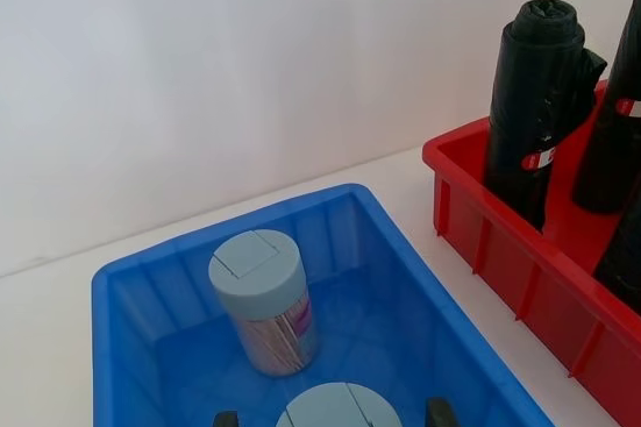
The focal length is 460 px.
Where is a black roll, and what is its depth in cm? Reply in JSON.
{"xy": [548, 75], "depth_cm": 22.0}
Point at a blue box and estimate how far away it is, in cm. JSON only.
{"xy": [173, 368], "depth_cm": 29.4}
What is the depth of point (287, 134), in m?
0.393
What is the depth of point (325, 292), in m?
0.324
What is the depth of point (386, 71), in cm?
38.7
